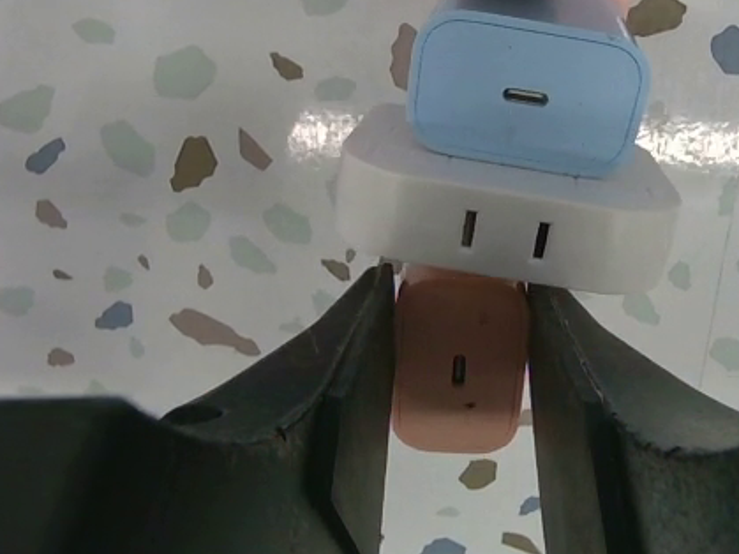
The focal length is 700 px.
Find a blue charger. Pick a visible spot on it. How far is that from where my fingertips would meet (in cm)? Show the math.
Where the fingertips would meet: pixel (462, 286), depth ≈ 14.9 cm
Blue charger: pixel (531, 73), depth ≈ 12.3 cm
Ahead = object depth − fingertip depth = 12.3 − 14.9 = -2.6 cm
Right of the fingertips ≈ 1.2 cm
Down from the fingertips ≈ -4.1 cm
Straight-line distance = √(ahead² + right² + down²) = √((-2.6)² + 1.2² + (-4.1)²) = 5.0 cm
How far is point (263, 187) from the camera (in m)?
0.211
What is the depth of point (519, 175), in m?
0.125
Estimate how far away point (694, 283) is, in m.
0.218
